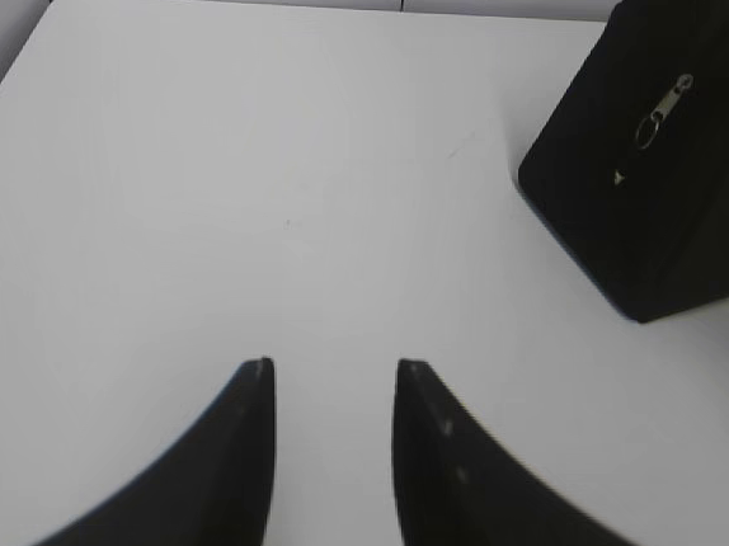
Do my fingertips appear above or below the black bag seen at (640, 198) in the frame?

Below

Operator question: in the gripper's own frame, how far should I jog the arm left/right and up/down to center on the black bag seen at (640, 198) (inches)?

Right by 7.3 inches / down by 1.4 inches

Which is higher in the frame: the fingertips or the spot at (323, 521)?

The fingertips

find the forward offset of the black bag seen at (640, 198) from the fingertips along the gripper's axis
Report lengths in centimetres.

26.5 centimetres

